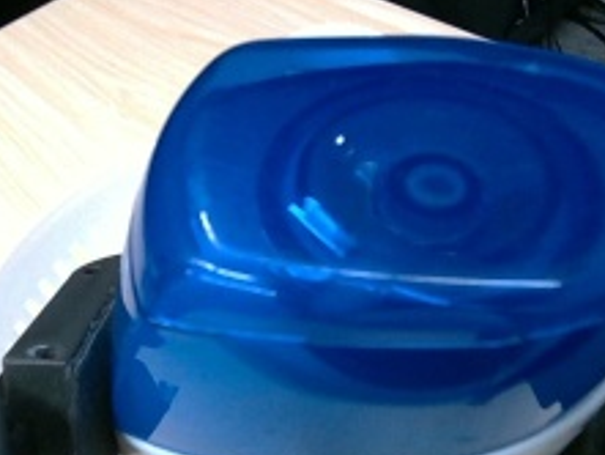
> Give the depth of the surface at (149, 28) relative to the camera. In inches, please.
Its depth is about 17.1in.
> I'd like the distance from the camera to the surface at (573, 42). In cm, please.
The depth is 144.5cm.
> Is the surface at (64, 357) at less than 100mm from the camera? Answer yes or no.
Yes
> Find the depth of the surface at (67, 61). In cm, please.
Estimated at 42.0cm.
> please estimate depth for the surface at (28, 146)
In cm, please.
The depth is 36.1cm.
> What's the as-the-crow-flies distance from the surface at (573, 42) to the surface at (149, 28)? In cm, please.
My estimate is 127.7cm.
